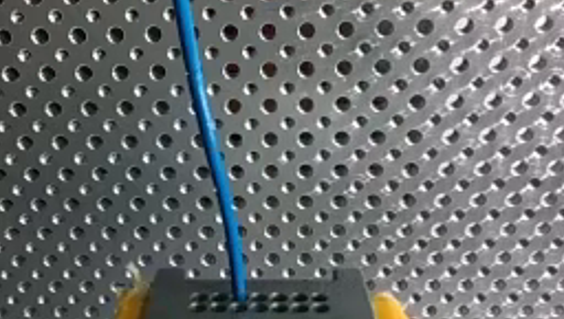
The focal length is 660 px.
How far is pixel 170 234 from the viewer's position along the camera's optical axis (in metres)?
0.41

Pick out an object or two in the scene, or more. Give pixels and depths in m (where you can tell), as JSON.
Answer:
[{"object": "perforated tabletop", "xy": [494, 157], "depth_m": 0.383}, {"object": "blue cable", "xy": [205, 135]}, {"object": "connector", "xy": [254, 317]}]

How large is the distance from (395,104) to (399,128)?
0.01 metres

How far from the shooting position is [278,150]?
0.38 meters

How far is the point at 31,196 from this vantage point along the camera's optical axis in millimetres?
391

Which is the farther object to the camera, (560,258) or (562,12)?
(560,258)

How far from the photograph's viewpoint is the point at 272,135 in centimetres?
37.9

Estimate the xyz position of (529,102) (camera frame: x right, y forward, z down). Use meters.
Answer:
(0.133, 0.370, -0.030)

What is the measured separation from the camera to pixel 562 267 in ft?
1.36

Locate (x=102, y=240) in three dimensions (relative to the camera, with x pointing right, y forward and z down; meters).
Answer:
(-0.111, 0.404, 0.050)

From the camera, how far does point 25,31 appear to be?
35.1 cm

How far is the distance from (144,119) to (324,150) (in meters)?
0.10

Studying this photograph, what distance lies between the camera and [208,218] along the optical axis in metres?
0.40

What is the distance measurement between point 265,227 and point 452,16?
15.7cm

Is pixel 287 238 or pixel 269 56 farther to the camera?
pixel 287 238

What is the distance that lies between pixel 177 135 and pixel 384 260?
149mm

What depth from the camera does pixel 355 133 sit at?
0.38 meters
